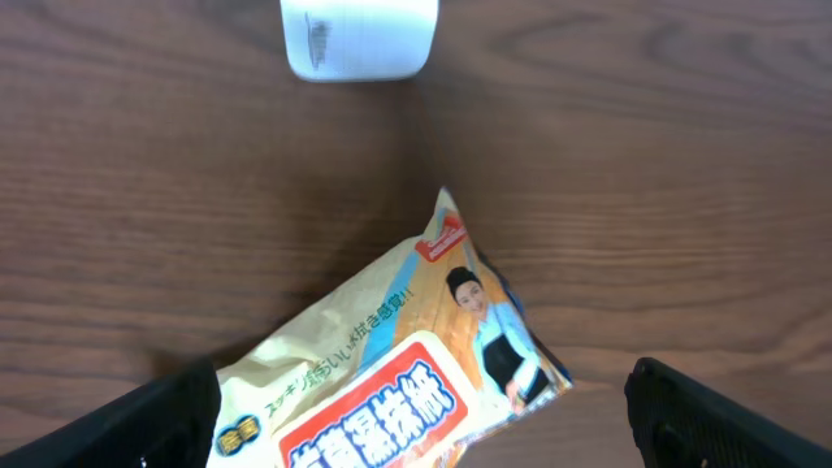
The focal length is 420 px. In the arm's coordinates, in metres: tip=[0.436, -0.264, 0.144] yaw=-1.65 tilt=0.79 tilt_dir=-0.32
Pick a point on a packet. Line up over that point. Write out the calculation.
Packet: pixel (406, 368)
Where the gripper would land: (363, 374)
Error right in the picture ≈ 0.019 m
Error up in the picture ≈ 0.003 m
Picture right, in the arm's axes = (cos(yaw), sin(yaw)) = (cos(-1.65), sin(-1.65)) = (-0.079, -0.997)
Picture up, in the arm's axes = (-sin(yaw), cos(yaw)) = (0.997, -0.079)
Move = error right · picture right + error up · picture up = 0.019 · (-0.079, -0.997) + 0.003 · (0.997, -0.079) = (0.001, -0.019) m
New position = tip + move = (0.436, -0.264) + (0.001, -0.019) = (0.437, -0.283) m
Length of the move = √(0.001² + (-0.019)²) = 0.019 m
Lined up before moving (within 0.02 m)? 0.019 < 0.02, so yes
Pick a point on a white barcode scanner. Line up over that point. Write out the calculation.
White barcode scanner: pixel (356, 39)
Where the gripper would land: (363, 374)
Error right in the picture ≈ -0.012 m
Error up in the picture ≈ 0.184 m
Picture right, in the arm's axes = (cos(yaw), sin(yaw)) = (cos(-1.65), sin(-1.65)) = (-0.079, -0.997)
Picture up, in the arm's axes = (-sin(yaw), cos(yaw)) = (0.997, -0.079)
Move = error right · picture right + error up · picture up = -0.012 · (-0.079, -0.997) + 0.184 · (0.997, -0.079) = (0.184, -0.003) m
New position = tip + move = (0.436, -0.264) + (0.184, -0.003) = (0.620, -0.267) m
Length of the move = √(0.184² + (-0.003)²) = 0.184 m
Lined up before moving (within 0.02 m)? 0.184 ≥ 0.02, so no
